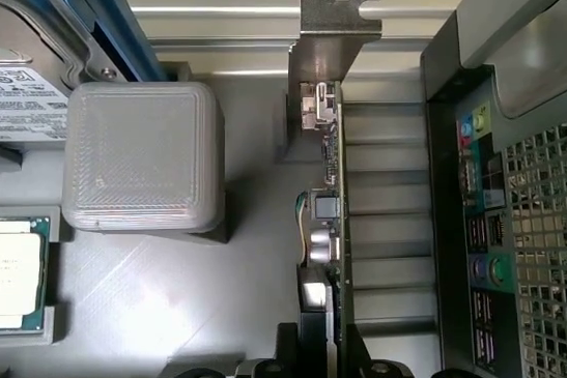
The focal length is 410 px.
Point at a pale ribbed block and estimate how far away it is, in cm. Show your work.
Pixel: (143, 154)
Endpoints: (143, 83), (143, 230)
Size in pixels = 230 - 83 = 147 px
Physical size ≈ 2.8 cm
Depth = focal length × physical size / size in pixels = 410 × 2.8 / 147 = 7.8 cm
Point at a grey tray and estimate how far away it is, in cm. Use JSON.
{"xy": [164, 295], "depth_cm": 20.5}
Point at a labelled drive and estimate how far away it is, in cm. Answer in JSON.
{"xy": [8, 88], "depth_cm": 13.0}
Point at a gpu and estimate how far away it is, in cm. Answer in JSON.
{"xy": [329, 211], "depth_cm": 13.6}
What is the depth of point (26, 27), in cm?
9.9
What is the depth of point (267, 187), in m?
0.22
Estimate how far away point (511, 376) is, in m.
0.17
